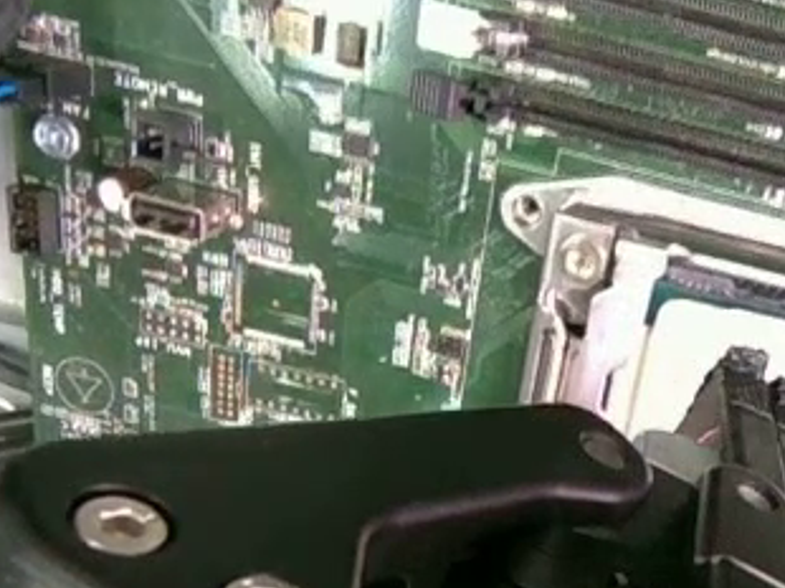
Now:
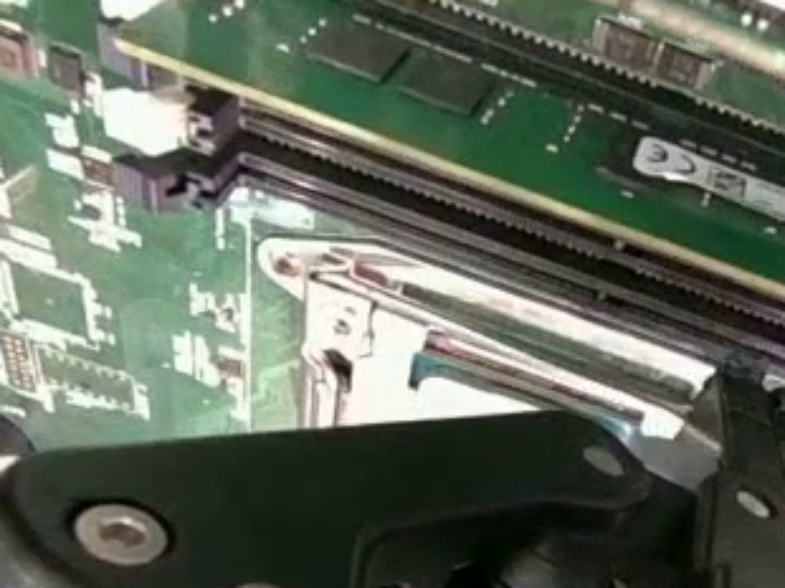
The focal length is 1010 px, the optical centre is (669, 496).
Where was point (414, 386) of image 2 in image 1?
[649, 320]
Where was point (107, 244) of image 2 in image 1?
[348, 226]
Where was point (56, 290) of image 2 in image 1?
[286, 288]
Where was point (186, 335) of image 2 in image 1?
[409, 319]
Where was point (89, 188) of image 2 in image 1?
[344, 165]
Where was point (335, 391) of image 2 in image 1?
[563, 343]
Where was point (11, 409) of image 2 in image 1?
hidden
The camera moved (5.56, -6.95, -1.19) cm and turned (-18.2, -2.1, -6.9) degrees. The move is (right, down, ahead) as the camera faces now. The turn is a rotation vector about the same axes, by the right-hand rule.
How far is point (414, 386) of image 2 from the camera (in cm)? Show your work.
In image 1: (649, 320)
Lens distortion: small
With the camera's turn undone = (649, 320) rotated by (18.2, 2.1, 6.9) degrees = (731, -41)
Parallax in y = -41 - 386 = -427 px
Pixels from centre = -41 - 496 = -537 px
Depth = (focal length * move down - pixels from centre * move ahead) / parallax = (1010 * (-6.95) - (-537) * (-1.19)) / (-427) = (-7019.5 - 639.03) / (-427) = -7658.53 / (-427) = 17.9 cm
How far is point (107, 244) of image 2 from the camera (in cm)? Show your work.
In image 1: (348, 226)
Lens distortion: small
With the camera's turn undone = (348, 226) rotated by (18.2, 2.1, 6.9) degrees = (402, -201)
Parallax in y = -201 - 244 = -445 px
Pixels from centre = -201 - 496 = -697 px
Depth = (focal length * move down - pixels from centre * move ahead) / parallax = (1010 * (-6.95) - (-697) * (-1.19)) / (-445) = (-7019.5 - 829.43) / (-445) = -7848.93 / (-445) = 17.6 cm
